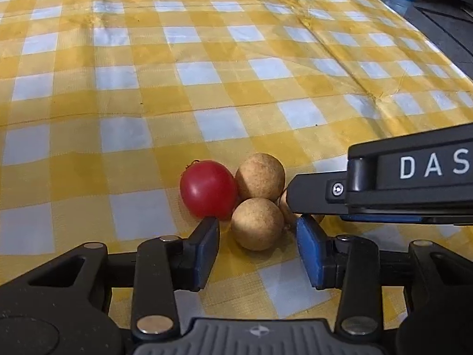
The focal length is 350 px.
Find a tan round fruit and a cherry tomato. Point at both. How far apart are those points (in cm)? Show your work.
Tan round fruit: pixel (257, 219), depth ≈ 16.1 cm
Cherry tomato: pixel (208, 192), depth ≈ 16.7 cm
Gap across the image ≈ 2.7 cm
Depth gap = 16.7 − 16.1 = 0.6 cm
Total distance = √(gap across the image² + depth gap²) = √(2.7² + 0.6²) = 2.8 cm
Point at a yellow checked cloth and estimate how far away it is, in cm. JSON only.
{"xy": [58, 97], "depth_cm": 20.5}
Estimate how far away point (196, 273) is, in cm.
10.0
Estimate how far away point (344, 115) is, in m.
0.266
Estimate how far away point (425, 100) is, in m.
0.327
